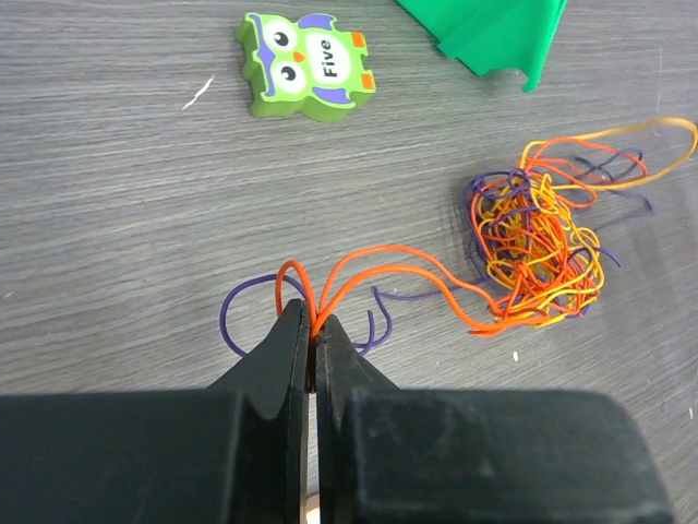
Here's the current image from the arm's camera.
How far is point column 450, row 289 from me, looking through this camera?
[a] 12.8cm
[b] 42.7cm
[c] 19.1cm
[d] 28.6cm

d

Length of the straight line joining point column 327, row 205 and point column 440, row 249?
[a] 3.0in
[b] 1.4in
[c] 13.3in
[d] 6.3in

a

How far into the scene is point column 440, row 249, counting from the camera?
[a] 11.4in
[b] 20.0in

a

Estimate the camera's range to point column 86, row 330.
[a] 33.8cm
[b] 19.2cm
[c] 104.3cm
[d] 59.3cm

b

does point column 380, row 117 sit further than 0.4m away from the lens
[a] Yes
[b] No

b

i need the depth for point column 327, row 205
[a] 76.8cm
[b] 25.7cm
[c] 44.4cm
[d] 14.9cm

b

